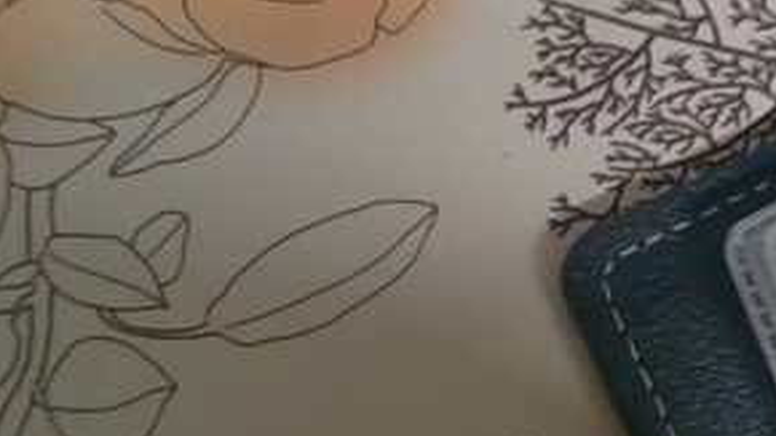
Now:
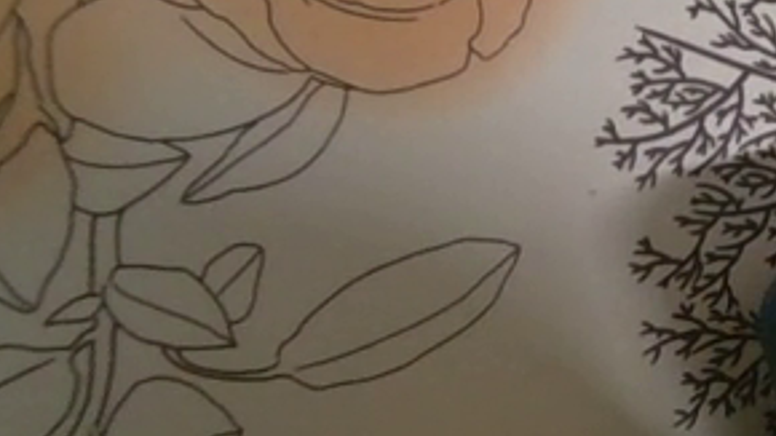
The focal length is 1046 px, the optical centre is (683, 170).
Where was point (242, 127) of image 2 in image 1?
[163, 105]
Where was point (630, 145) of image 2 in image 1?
[540, 108]
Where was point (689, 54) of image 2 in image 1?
[592, 21]
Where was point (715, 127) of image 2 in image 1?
[625, 87]
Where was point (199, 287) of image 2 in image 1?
[129, 253]
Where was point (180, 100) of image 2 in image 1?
[105, 83]
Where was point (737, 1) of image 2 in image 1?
out of view
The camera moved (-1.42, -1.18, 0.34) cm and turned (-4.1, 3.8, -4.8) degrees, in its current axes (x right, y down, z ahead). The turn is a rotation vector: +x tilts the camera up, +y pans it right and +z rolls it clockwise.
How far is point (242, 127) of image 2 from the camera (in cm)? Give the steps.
Same point in image 1: (163, 105)
Lens distortion: small
With the camera's turn undone = (163, 105) rotated by (4.1, -3.8, 4.8) degrees = (79, -23)
Shift in x = 79 - 242 = -163 px
Pixels from centre = 79 - 683 = -604 px
Depth = (focal length × move right - pixels from centre × move ahead) / shift = (1046 × (-1.42) - (-604) × 0.34) / (-163) = (-1485.32 - (-205.36)) / (-163) = -1279.96 / (-163) = 7.9 cm
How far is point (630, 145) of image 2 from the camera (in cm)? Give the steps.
Same point in image 1: (540, 108)
Lens distortion: small
With the camera's turn undone = (540, 108) rotated by (4.1, -3.8, 4.8) degrees = (476, 16)
Shift in x = 476 - 630 = -154 px
Pixels from centre = 476 - 683 = -207 px
Depth = (focal length × move right - pixels from centre × move ahead) / shift = (1046 × (-1.42) - (-207) × 0.34) / (-154) = (-1485.32 - (-70.38)) / (-154) = -1414.94 / (-154) = 9.2 cm
